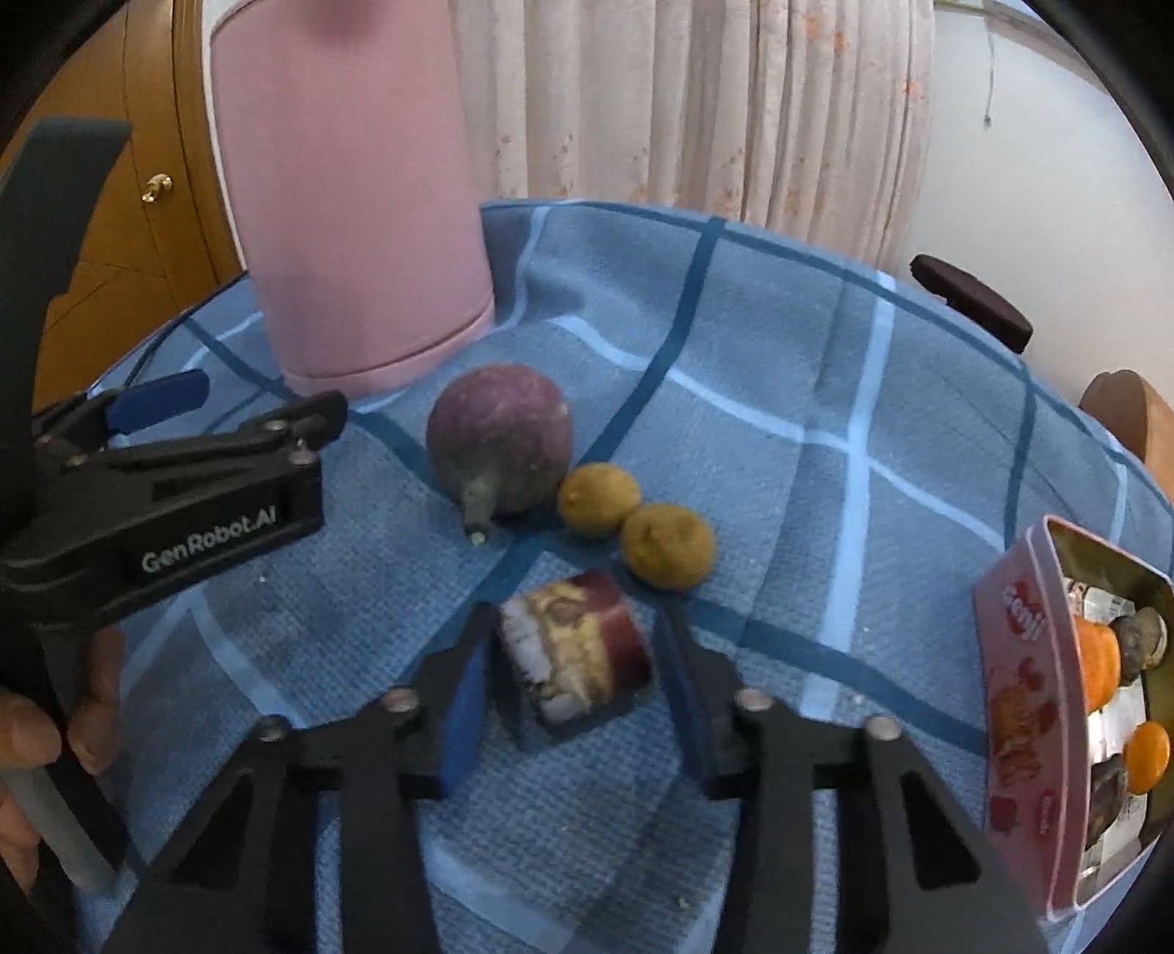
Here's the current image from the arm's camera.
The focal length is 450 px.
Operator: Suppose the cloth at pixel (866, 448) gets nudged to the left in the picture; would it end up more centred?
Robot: Yes
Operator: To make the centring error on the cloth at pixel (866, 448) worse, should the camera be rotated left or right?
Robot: Left
